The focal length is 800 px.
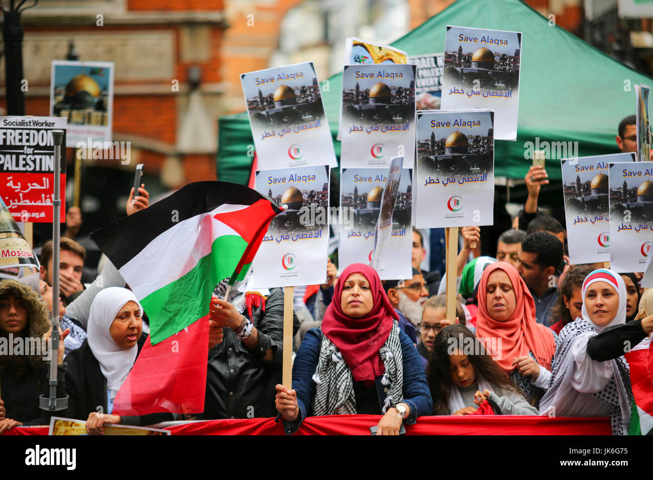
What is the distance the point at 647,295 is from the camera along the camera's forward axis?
4008mm

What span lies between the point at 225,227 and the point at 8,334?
129 centimetres

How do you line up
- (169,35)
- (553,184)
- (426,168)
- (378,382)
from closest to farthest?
(378,382), (426,168), (553,184), (169,35)

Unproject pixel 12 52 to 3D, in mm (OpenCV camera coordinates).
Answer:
(-2322, -1387, 5910)

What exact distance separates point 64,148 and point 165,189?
774 cm

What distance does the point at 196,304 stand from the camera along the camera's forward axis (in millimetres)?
3760

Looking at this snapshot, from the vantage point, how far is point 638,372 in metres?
3.54

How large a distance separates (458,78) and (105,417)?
2714mm

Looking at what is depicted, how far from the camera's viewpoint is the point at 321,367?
3.77 metres

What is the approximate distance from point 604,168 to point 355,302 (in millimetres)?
1857

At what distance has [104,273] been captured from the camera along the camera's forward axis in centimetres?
487

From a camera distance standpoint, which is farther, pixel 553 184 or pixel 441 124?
pixel 553 184

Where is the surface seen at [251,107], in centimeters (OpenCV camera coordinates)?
(-42, -75, 455)

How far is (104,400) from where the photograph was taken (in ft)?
12.8

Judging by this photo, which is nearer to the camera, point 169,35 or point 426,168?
point 426,168

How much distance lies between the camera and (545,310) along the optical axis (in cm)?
473

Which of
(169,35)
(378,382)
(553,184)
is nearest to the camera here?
(378,382)

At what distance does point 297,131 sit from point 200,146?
25.9 feet

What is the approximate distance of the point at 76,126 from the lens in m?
6.74

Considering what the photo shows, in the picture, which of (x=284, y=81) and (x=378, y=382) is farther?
(x=284, y=81)

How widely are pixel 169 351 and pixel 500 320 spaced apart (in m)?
1.72

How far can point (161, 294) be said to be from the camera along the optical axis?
12.3 ft
